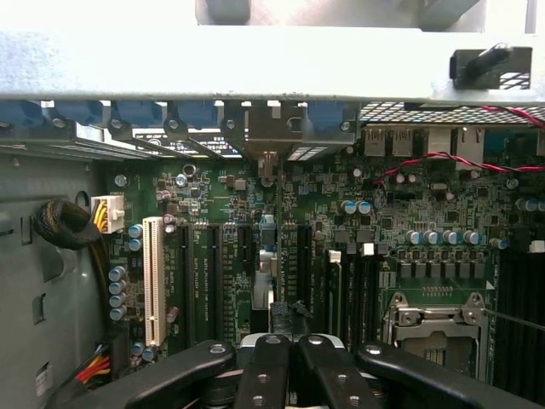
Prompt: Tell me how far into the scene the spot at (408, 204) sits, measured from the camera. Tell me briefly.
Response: 0.23 meters or so.

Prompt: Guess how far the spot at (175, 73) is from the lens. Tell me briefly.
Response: Roughly 0.08 meters.

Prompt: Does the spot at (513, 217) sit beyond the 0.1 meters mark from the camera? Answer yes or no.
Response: Yes

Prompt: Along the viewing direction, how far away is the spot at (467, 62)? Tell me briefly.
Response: Estimated at 0.08 meters.

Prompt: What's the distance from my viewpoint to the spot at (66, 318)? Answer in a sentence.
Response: The camera is 0.20 meters from the spot at (66, 318).

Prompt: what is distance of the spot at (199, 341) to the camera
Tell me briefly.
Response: Roughly 0.24 meters.

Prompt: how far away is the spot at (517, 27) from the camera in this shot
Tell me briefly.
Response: Somewhere near 0.24 meters.

